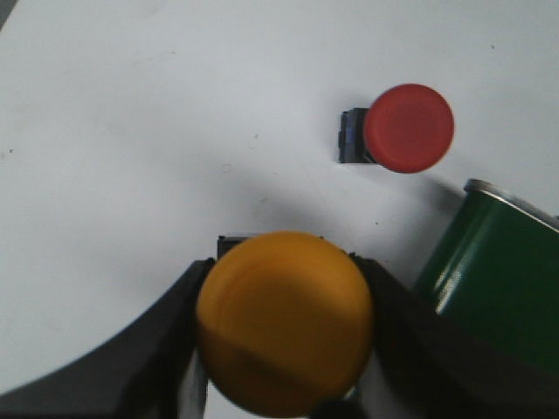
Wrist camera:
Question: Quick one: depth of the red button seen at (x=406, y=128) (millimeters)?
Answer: 180 mm

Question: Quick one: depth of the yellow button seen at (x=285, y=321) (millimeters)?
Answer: 94 mm

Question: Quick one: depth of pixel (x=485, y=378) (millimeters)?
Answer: 64 mm

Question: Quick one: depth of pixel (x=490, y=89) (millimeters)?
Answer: 257 mm

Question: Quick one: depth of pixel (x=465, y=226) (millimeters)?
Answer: 193 mm

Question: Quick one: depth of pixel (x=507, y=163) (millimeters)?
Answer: 259 mm

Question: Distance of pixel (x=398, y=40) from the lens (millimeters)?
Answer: 254 mm

